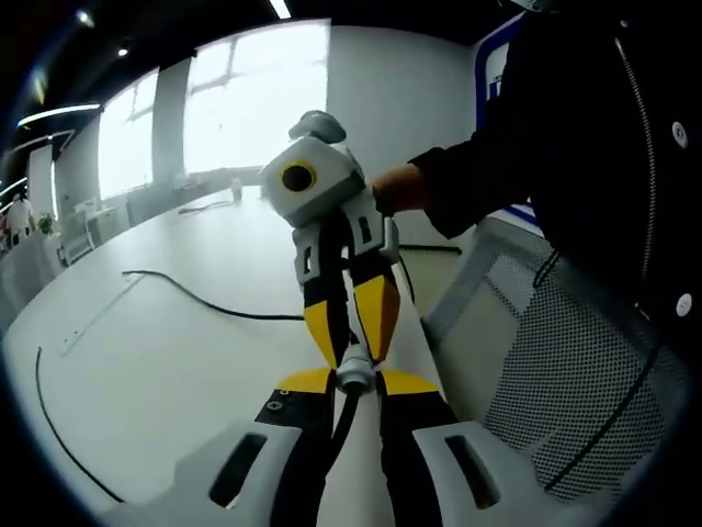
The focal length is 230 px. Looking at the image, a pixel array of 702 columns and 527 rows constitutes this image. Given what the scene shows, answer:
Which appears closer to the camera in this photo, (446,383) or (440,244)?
(446,383)

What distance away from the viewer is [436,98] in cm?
178.0

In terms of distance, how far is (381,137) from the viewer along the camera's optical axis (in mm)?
2013

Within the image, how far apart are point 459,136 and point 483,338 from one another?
7.929 ft

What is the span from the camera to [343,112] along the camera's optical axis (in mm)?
1911

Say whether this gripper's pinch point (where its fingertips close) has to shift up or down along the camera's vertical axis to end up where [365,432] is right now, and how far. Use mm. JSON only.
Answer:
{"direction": "down", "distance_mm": 88}

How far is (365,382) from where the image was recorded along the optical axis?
107mm

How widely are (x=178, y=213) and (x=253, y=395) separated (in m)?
1.204

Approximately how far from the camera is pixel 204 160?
6.937 feet

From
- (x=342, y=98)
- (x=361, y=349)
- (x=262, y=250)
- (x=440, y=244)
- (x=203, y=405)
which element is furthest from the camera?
(x=440, y=244)

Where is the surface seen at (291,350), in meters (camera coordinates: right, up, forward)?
(-0.075, -0.100, 0.254)

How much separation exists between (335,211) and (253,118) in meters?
2.563

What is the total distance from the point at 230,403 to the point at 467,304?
0.295 metres

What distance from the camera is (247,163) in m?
2.169

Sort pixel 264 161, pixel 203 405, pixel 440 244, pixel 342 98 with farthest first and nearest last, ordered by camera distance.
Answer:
pixel 440 244 → pixel 264 161 → pixel 342 98 → pixel 203 405

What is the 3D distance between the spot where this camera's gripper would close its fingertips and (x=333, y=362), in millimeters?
23

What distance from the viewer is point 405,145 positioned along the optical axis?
203.5cm

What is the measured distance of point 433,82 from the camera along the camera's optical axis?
170.3cm

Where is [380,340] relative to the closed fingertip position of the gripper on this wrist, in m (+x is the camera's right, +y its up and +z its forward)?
(0.011, 0.017, 0.009)

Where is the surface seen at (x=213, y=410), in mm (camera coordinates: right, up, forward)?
(-139, -141, 164)

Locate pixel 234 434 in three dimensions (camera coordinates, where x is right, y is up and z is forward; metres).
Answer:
(-0.036, -0.050, 0.049)

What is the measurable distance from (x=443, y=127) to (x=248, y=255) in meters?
2.285

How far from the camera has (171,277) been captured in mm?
380

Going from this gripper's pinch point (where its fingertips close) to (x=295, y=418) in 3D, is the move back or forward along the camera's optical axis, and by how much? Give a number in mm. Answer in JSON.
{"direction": "back", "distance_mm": 49}

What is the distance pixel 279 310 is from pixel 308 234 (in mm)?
172

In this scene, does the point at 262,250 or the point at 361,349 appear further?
the point at 262,250

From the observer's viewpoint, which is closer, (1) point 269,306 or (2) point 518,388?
(2) point 518,388
